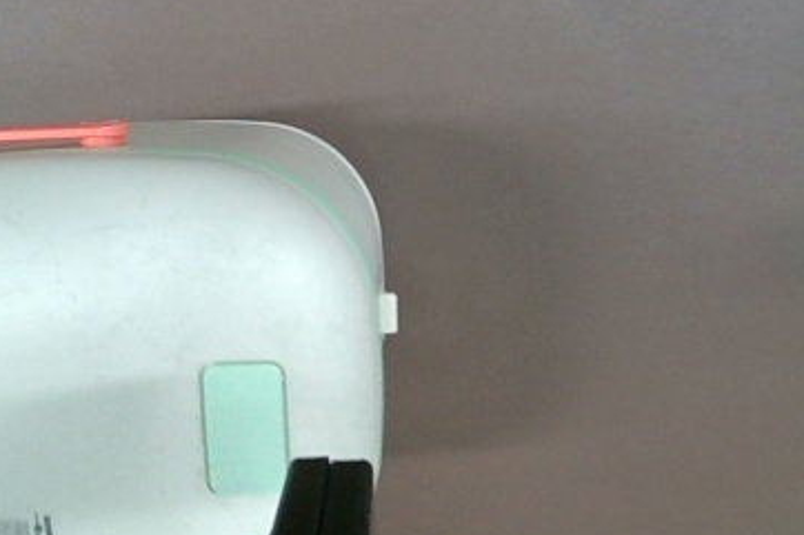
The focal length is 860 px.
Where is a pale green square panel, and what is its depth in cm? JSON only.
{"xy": [247, 427], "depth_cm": 27.6}
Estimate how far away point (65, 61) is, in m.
0.43
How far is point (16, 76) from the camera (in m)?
0.43
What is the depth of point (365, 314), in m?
0.29
